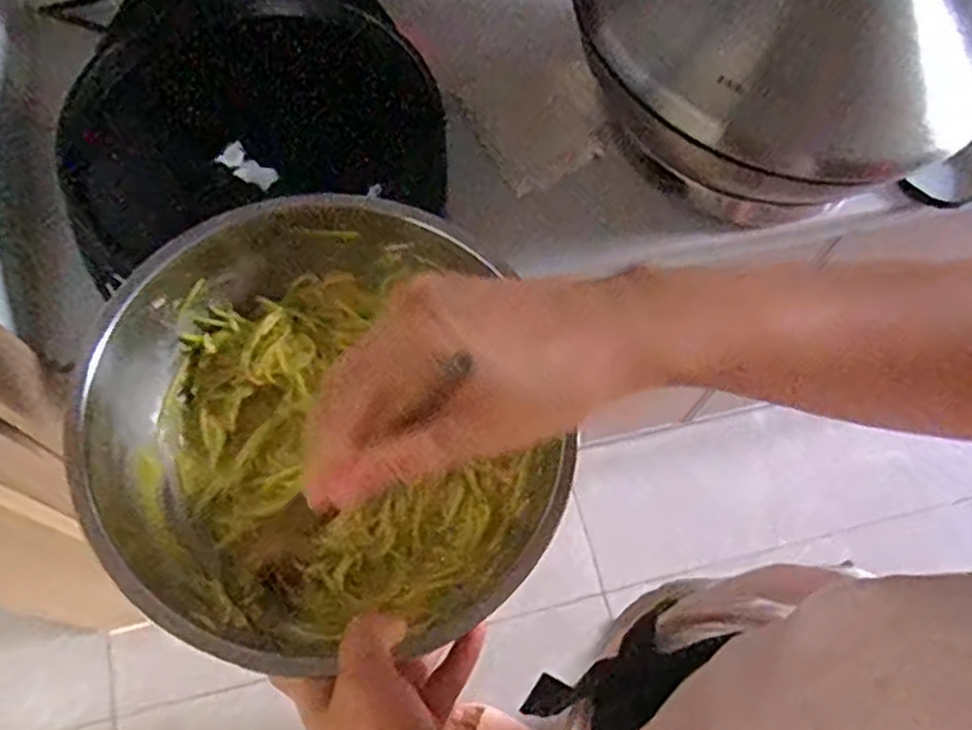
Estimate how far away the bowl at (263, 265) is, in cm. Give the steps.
Opposite edges: (64, 434), (577, 434)
True size: about 26.6 cm
Size in pixels = 577 - 64 = 513 px
Focal length: about 770 px
Depth = focal length * true size / size in pixels = 770 * 26.6 / 513 = 39.9 cm
